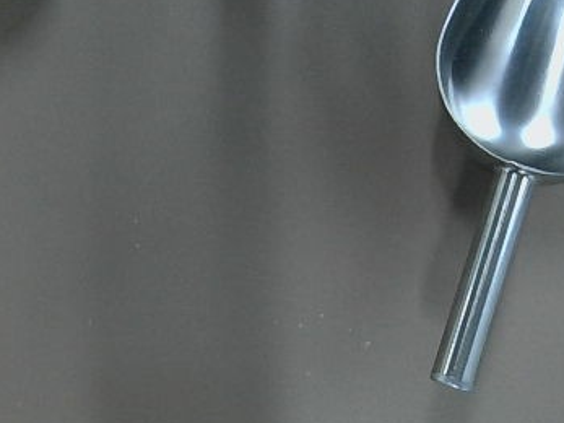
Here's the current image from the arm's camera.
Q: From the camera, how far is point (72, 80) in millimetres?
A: 381mm
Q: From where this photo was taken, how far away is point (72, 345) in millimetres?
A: 370mm
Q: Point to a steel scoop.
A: (553, 64)
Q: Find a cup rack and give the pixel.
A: No cup rack in view, so I can't say.
